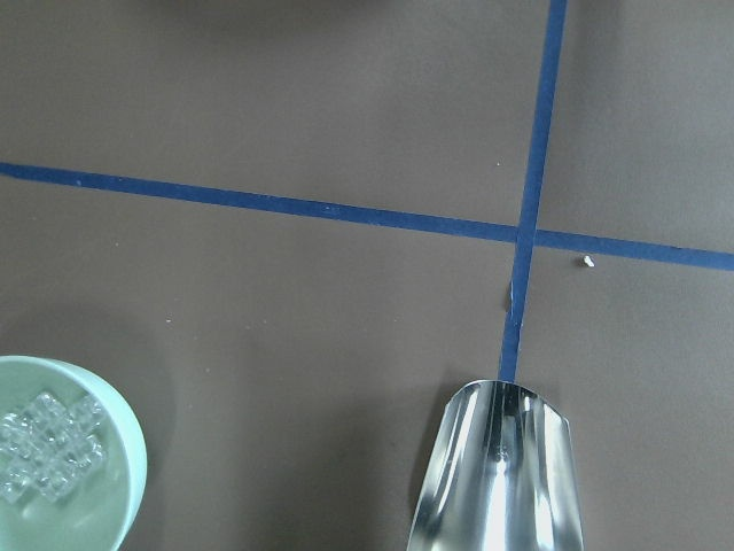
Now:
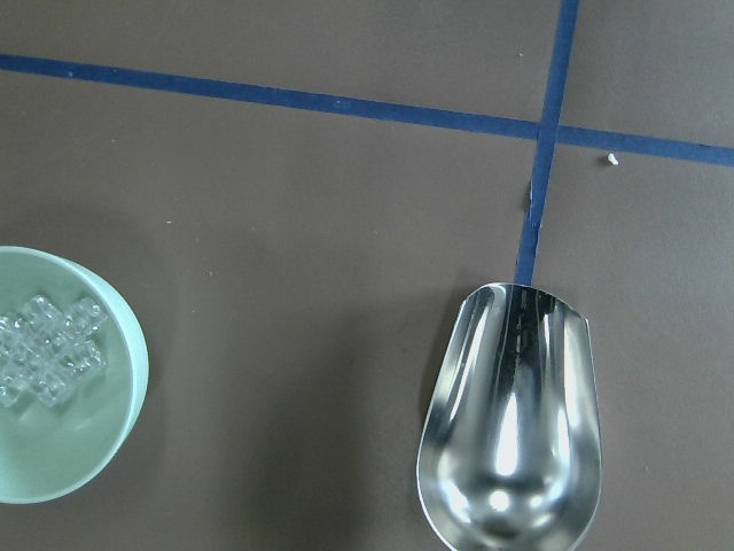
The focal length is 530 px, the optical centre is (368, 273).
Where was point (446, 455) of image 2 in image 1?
[436, 546]
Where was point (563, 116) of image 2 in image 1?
[540, 221]
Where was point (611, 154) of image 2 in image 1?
[587, 256]
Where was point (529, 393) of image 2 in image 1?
[514, 485]
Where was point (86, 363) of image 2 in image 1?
[87, 459]
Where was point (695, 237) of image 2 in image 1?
[671, 334]
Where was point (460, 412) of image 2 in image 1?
[448, 505]
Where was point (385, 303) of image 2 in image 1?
[375, 398]
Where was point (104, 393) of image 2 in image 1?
[105, 487]
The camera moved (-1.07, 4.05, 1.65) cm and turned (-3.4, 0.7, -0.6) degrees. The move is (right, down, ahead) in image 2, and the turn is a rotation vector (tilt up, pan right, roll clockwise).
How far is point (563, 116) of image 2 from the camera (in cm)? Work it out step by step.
Match in image 1: (540, 221)
Lens distortion: small
Without the rotation = (540, 221) rotated by (3.4, -0.7, 0.6) degrees = (535, 191)
Shift in y = 191 - 116 = 75 px
Pixels from centre = 191 - 273 = -82 px
Depth = (focal length * move down - pixels from centre * move ahead) / shift = (530 * 4.05 - (-82) * 1.65) / 75 = (2146.5 - (-135.3)) / 75 = 2281.8 / 75 = 30.4 cm
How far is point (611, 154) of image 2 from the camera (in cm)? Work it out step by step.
Match in image 1: (587, 256)
Lens distortion: small
Without the rotation = (587, 256) rotated by (3.4, -0.7, 0.6) degrees = (581, 227)
Shift in y = 227 - 154 = 73 px
Pixels from centre = 227 - 273 = -46 px
Depth = (focal length * move down - pixels from centre * move ahead) / shift = (530 * 4.05 - (-46) * 1.65) / 73 = (2146.5 - (-75.9)) / 73 = 2222.4 / 73 = 30.4 cm
